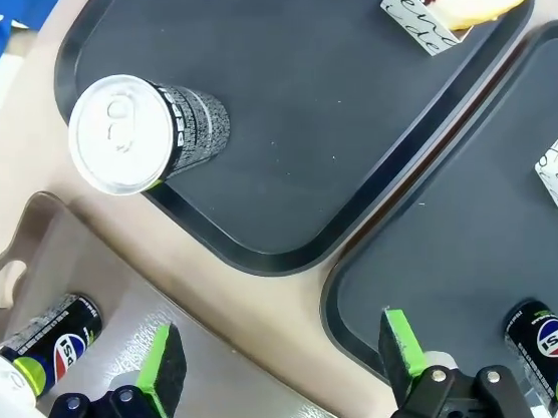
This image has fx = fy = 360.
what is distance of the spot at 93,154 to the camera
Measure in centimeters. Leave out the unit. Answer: 14.3
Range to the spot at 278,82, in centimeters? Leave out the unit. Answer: 23.9
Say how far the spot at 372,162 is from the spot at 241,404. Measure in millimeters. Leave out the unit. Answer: 249
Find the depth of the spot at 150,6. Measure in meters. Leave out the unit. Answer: 0.229
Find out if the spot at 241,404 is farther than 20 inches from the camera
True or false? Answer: False.
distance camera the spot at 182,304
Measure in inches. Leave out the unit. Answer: 11.4
